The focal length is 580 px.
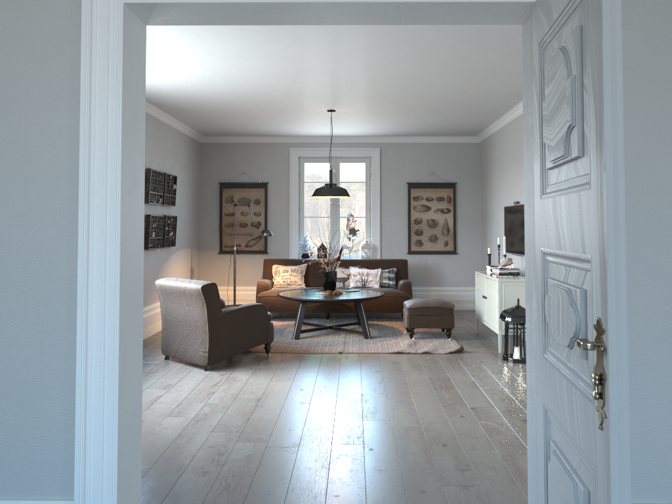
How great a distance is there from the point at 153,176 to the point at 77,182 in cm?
512

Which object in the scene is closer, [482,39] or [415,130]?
[482,39]

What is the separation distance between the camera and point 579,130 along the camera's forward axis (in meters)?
1.49

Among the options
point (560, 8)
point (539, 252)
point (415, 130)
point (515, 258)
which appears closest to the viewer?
point (560, 8)

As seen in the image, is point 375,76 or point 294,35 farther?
point 375,76

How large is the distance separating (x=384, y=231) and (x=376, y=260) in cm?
73

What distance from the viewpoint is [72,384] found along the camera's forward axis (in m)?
2.04

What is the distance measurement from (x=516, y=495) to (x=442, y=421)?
3.56 feet

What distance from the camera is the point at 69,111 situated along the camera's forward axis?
202 centimetres

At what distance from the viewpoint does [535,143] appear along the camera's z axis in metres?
1.99

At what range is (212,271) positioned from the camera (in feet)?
30.5

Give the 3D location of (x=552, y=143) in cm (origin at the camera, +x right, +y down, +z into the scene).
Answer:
(63, -31, 170)

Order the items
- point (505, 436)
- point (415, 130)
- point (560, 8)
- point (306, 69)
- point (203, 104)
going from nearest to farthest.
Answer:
point (560, 8), point (505, 436), point (306, 69), point (203, 104), point (415, 130)

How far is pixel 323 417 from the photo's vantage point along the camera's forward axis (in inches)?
158

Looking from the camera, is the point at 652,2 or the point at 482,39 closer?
the point at 652,2

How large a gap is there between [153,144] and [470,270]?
5079 millimetres

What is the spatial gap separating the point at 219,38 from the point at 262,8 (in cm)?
254

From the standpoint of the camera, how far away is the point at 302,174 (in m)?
9.25

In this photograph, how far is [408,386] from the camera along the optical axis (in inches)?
189

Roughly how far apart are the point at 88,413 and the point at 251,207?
24.0 feet

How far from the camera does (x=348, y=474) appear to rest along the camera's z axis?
3.10m

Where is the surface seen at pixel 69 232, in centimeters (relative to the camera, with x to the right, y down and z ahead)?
(-93, -5, 203)

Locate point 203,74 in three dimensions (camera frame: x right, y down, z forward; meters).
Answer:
(-1.24, -1.62, 5.44)
